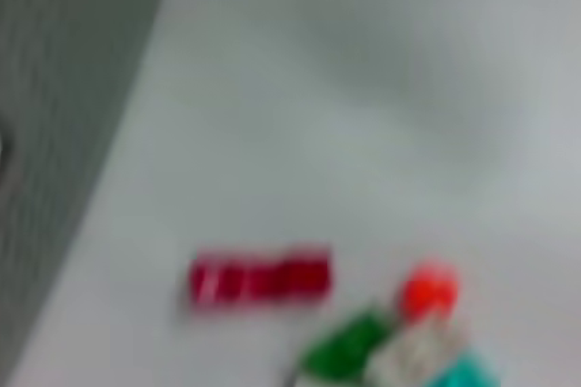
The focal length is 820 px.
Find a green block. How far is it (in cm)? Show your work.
Position in the image: (338, 359)
Edges: (325, 380), (374, 309)
Span in pixels = sqrt((374 - 325)^2 + (380 - 309)^2) = 86 px
Actual span: about 2.9 cm
Depth = focal length * actual span / span in pixels = 820 * 2.9 / 86 = 27.7 cm
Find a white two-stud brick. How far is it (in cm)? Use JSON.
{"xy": [422, 352], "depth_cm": 26.6}
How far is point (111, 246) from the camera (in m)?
0.301
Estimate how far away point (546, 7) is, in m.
0.338
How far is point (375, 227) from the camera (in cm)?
30.2
